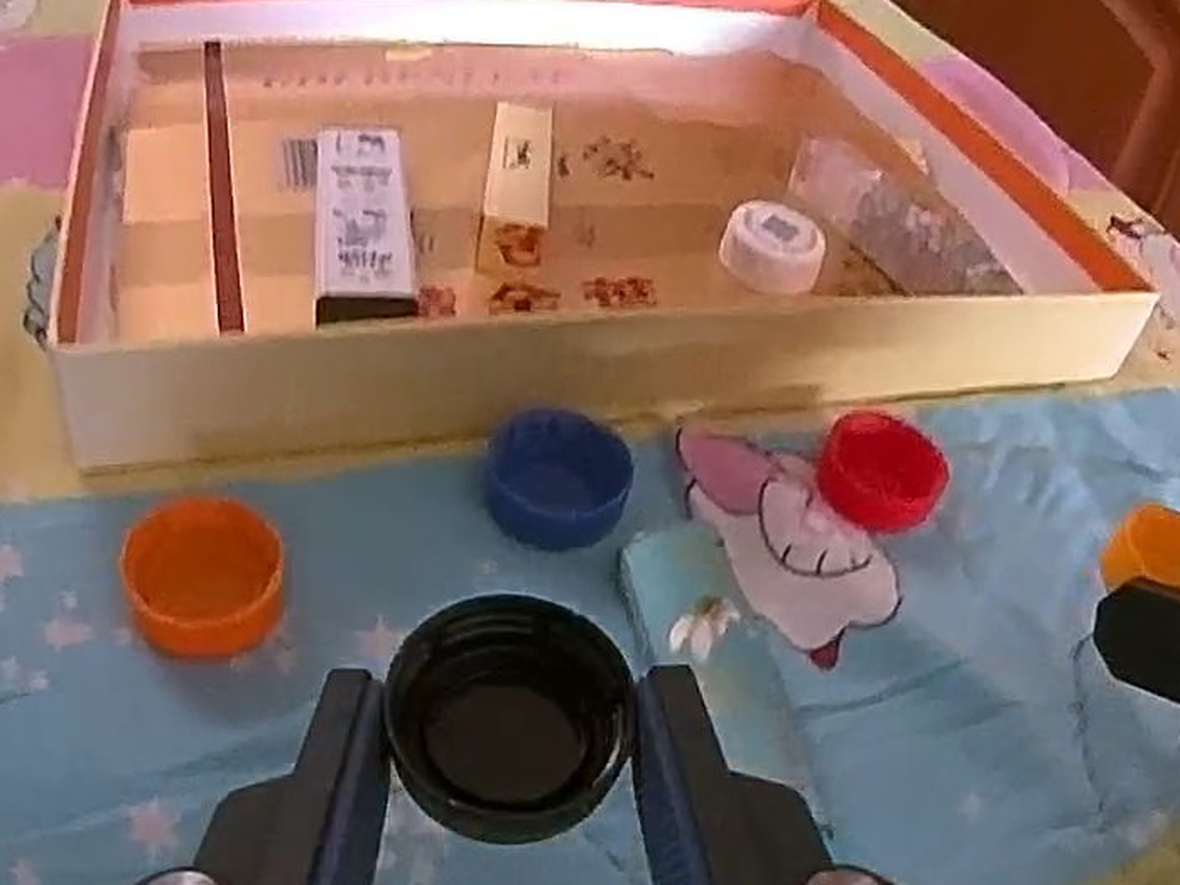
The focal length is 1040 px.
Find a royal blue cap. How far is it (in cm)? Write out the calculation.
Position in the image: (556, 473)
Opposite edges: (482, 457), (627, 505)
Span in the image = sqrt((627 - 482)**2 + (505 - 457)**2) = 153 px
True span ~ 3.1 cm
Depth = focal length * true span / span in the image = 1040 * 3.1 / 153 = 21.1 cm
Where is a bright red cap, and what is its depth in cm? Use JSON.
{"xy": [885, 468], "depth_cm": 23.6}
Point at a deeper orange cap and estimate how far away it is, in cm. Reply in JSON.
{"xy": [200, 575], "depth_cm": 18.6}
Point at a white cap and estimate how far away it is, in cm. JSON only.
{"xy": [772, 249], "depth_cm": 28.3}
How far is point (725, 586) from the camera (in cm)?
19.5
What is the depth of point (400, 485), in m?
0.217
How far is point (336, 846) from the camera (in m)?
0.084
